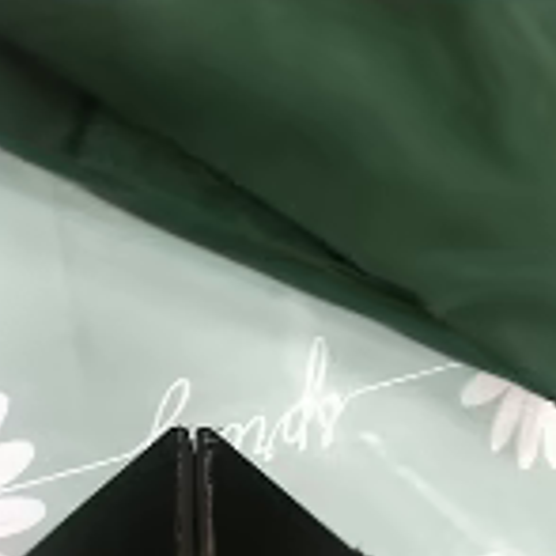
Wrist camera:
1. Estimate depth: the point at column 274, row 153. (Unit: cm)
35 cm
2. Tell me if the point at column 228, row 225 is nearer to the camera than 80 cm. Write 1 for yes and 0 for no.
1
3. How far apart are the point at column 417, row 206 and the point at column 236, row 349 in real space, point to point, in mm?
98 mm
